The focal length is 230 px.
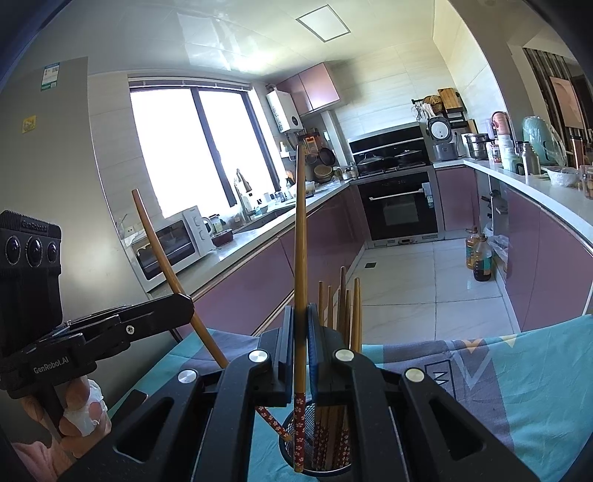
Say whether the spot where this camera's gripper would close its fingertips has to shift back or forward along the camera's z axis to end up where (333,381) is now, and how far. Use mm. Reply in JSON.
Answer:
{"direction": "back", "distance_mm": 59}

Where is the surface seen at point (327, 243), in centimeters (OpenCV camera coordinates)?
(22.3, -9.9, 170.4)

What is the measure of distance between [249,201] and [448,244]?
1905mm

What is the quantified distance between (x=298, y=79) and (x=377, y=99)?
38.26 inches

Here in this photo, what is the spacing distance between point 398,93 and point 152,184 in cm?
266.1

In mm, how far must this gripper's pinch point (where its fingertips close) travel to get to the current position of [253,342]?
378

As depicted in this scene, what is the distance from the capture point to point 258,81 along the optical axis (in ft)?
6.59

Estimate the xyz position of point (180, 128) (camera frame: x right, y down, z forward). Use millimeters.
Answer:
(-915, -1004, 1407)

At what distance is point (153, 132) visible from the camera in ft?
3.96

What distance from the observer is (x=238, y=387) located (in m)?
0.06

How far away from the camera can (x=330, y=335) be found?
0.09 meters

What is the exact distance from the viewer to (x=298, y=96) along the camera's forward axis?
2255mm

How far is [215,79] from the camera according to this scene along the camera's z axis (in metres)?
1.57

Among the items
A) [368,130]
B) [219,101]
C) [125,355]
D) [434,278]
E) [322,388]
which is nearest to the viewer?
[322,388]

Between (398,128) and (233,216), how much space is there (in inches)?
79.69

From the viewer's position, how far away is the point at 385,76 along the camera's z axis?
6.276 feet

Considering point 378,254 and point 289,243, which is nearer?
point 289,243

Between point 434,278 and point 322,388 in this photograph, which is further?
point 434,278

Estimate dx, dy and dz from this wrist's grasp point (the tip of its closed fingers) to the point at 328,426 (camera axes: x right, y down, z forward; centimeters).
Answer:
(2.9, 12.6, 4.4)

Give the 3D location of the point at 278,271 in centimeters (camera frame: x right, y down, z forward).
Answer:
(-9.8, 7.5, 117.5)

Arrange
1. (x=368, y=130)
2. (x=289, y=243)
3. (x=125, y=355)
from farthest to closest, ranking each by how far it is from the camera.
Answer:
(x=368, y=130)
(x=289, y=243)
(x=125, y=355)

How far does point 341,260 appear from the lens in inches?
75.54

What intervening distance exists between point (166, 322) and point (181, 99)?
2.04m

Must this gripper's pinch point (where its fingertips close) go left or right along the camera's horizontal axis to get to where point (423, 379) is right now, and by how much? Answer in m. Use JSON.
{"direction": "right", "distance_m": 0.042}

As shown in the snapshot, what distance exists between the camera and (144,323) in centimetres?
11.9

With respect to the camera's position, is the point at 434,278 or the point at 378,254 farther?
the point at 378,254

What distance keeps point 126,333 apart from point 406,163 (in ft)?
8.14
